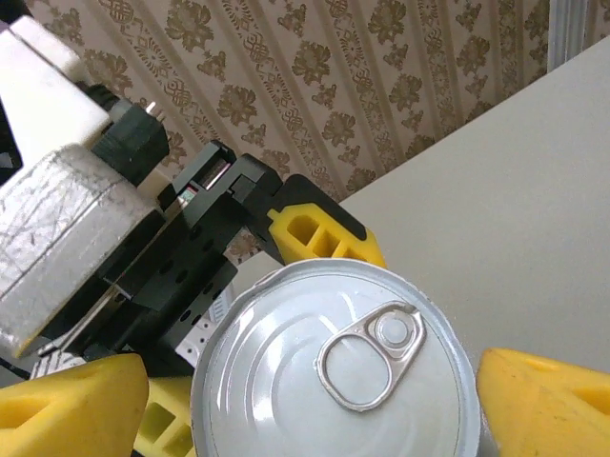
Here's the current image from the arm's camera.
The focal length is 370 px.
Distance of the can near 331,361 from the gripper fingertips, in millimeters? 15 millimeters.
